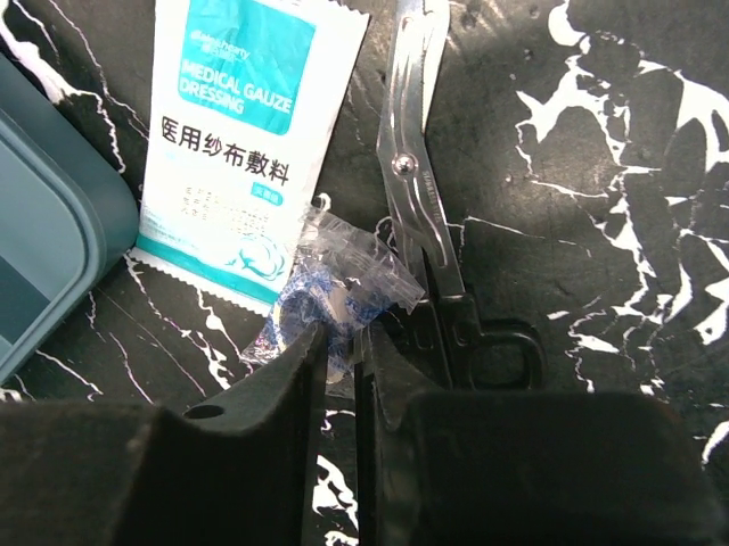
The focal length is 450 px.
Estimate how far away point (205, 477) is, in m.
0.045
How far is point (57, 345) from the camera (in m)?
0.198
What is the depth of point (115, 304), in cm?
18.0
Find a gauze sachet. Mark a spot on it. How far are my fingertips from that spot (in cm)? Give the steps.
Where the fingertips would meet: pixel (340, 327), depth ≈ 14.9 cm
Gauze sachet: pixel (252, 74), depth ≈ 13.0 cm
Forward = object depth − fingertip depth = 13.0 − 14.9 = -1.9 cm
Right of the fingertips ≈ -2.5 cm
Down from the fingertips ≈ -7.6 cm
Distance = √(forward² + right² + down²) = √((-1.9)² + (-2.5)² + (-7.6)²) = 8.2 cm
